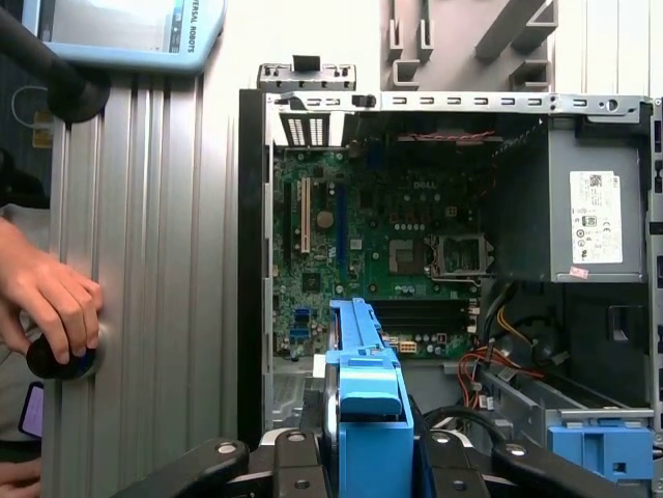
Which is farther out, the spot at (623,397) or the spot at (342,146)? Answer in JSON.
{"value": "spot at (342,146)"}
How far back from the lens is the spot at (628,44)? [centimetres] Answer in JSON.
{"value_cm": 51}
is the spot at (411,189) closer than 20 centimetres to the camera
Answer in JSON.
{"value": false}
